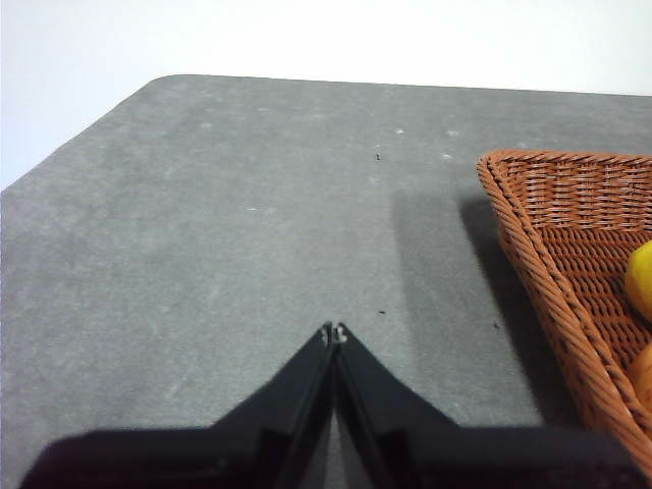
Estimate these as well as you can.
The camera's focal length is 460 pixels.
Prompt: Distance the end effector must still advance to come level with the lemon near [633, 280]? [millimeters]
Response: Approximately 145mm

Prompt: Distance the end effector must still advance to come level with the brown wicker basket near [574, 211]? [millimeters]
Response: Approximately 251mm

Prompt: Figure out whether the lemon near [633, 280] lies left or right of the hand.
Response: Right

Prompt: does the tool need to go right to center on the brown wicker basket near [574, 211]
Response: Yes

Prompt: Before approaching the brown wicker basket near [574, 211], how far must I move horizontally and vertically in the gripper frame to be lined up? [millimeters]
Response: 196mm right, then 35mm down

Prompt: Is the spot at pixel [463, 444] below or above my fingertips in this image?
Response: Below

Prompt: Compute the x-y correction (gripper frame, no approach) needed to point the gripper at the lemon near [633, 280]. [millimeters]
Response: 184mm right, then 49mm down

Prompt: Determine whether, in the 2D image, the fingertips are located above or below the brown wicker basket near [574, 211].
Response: Below

